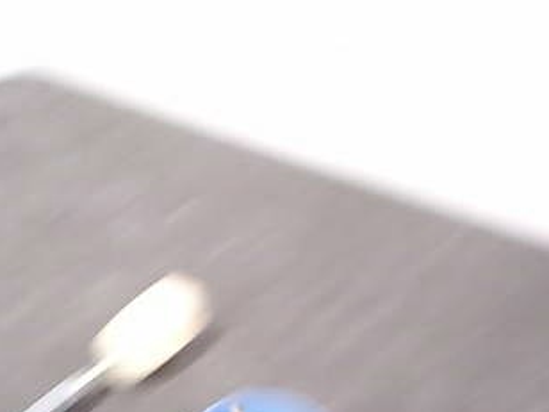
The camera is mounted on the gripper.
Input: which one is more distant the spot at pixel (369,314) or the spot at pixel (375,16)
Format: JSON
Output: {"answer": "spot at pixel (375,16)"}
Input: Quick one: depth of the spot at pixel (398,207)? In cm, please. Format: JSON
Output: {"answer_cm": 86.9}
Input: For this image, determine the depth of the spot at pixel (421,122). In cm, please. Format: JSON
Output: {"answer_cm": 85.7}
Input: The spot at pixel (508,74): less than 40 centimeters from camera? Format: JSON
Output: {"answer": false}
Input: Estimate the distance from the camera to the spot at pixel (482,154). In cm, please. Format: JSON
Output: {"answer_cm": 83.7}
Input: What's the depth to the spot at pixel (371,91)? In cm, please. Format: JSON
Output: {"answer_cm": 87.2}
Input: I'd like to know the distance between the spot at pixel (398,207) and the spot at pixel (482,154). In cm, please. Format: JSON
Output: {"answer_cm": 10.0}
